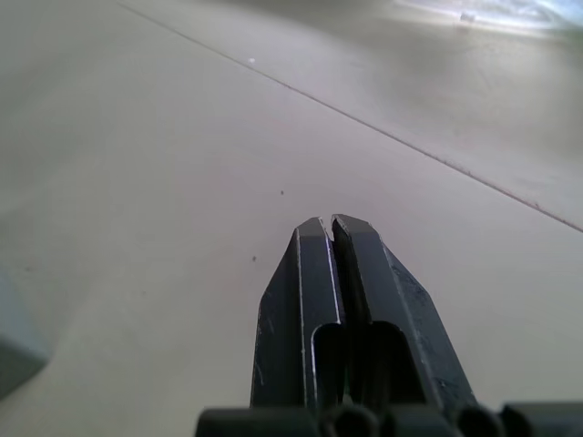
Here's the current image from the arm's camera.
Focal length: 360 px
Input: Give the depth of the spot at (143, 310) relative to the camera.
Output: Estimated at 162 mm.
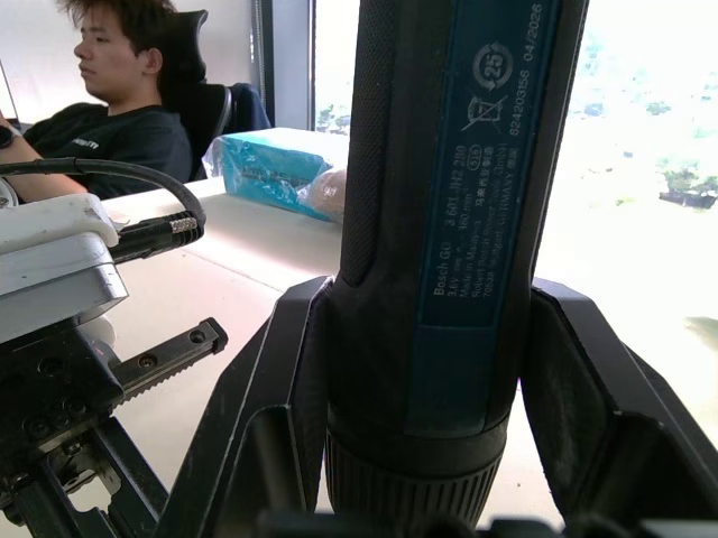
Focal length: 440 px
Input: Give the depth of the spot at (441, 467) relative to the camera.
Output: Estimated at 81 mm.
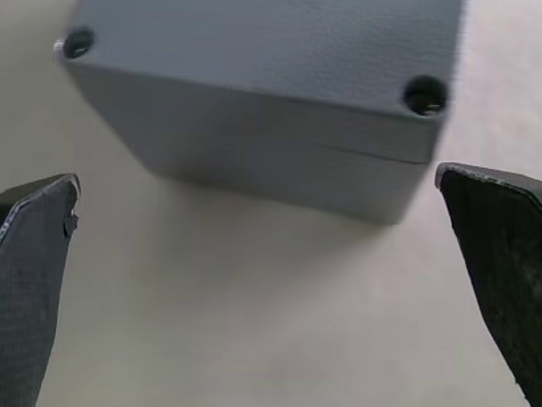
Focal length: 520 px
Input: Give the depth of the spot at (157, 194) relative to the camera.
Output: Estimated at 151 mm.
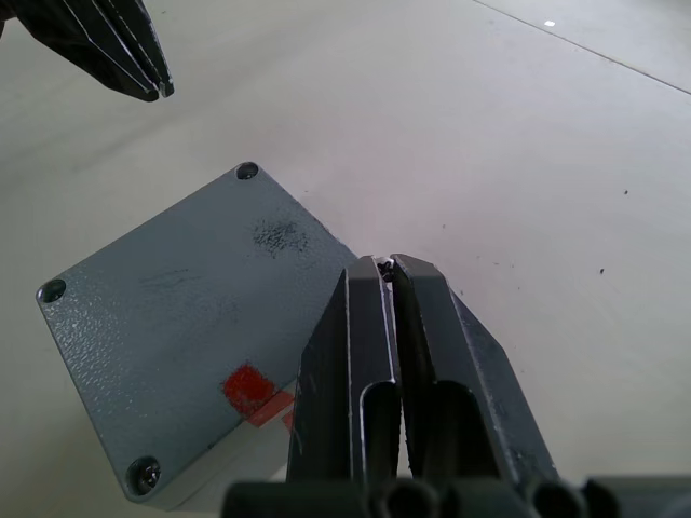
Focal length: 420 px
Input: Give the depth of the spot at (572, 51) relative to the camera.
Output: Estimated at 249 mm.
